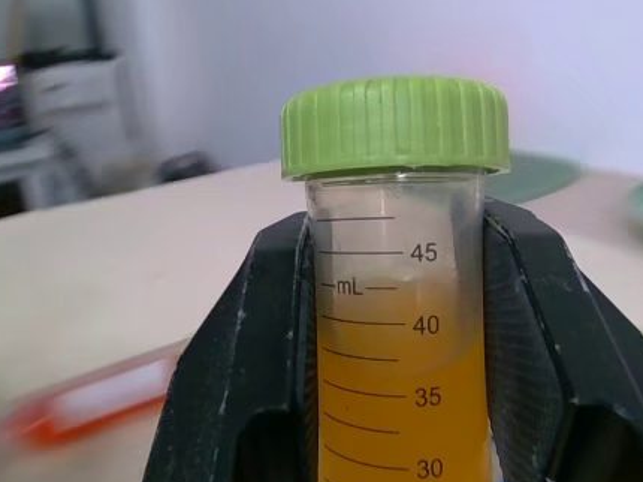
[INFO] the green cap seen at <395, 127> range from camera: 79 mm
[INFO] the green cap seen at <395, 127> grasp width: 13 mm
